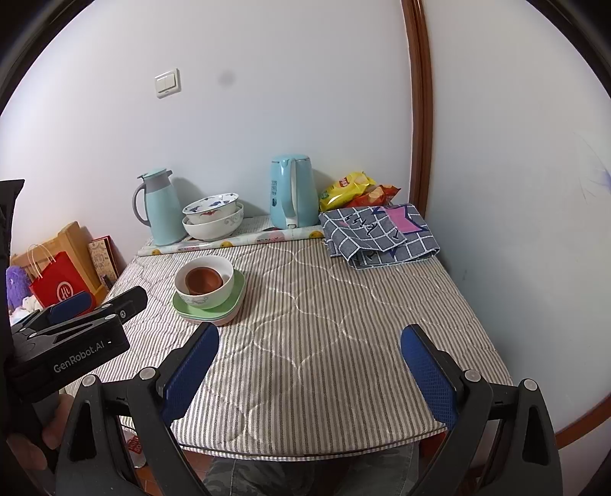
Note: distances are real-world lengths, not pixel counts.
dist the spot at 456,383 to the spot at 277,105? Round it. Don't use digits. seventy-five centimetres
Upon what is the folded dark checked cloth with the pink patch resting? On the striped table covering.
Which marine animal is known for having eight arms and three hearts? The octopus.
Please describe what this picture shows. The picture shows a table with a striped cover against a pale wall, holding bowls, two light blue vessels, snack packets and a folded checked cloth, with black gripper jaws in the foreground.
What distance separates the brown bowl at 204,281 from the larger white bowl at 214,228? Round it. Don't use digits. twenty-three centimetres
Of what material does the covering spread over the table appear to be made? It appears to be made of quilted fabric.
